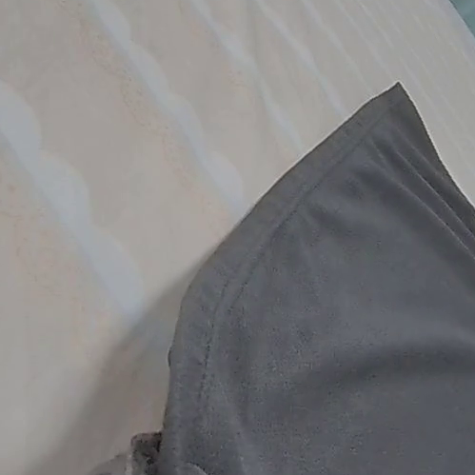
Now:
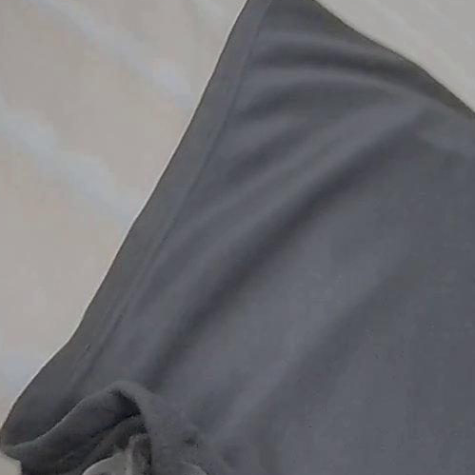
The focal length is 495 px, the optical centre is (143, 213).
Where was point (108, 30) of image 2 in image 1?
[175, 100]
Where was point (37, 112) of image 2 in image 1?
[75, 168]
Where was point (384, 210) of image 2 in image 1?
[397, 393]
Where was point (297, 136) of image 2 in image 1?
[336, 288]
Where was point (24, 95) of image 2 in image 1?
[65, 141]
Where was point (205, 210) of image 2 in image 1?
[233, 354]
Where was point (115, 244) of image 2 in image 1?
[124, 369]
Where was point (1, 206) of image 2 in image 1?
out of view
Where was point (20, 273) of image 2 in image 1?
out of view
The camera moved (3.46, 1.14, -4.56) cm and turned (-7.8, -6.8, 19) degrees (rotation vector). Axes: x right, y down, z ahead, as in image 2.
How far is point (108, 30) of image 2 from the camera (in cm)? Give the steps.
Same point in image 1: (175, 100)
Lens distortion: too large to triangulate
Estimated depth: about 24.9 cm
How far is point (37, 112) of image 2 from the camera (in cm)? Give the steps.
Same point in image 1: (75, 168)
Lens distortion: small
With the camera's turn undone = (75, 168) rotated by (7.8, 6.8, -19) degrees = (110, 116)
Disparity in x = 110 - 37 = 73 px
Pixels from centre = 110 - 143 = -33 px
Depth = (focal length * move right - pixels from centre * move ahead) / disparity = (495 * 3.46 - (-33) * (-4.56)) / 73 = (1712.7 - 150.48) / 73 = 1562.22 / 73 = 21.4 cm
